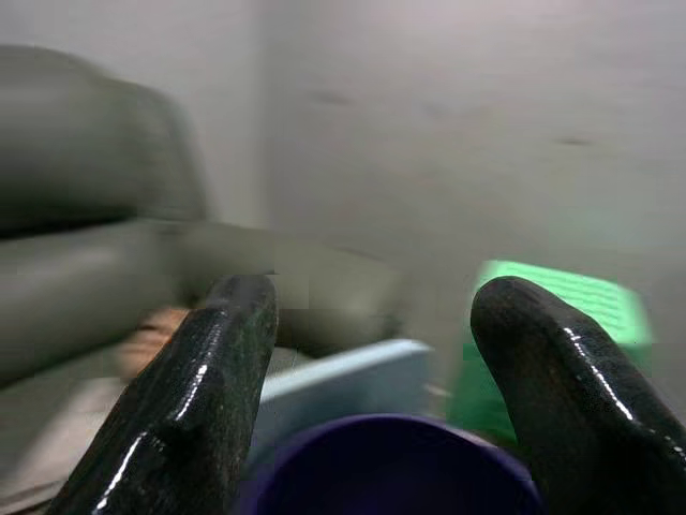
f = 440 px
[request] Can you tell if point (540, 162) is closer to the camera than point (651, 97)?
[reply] No
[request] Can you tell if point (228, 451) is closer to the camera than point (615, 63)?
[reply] Yes
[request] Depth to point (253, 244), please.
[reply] 92.5 cm
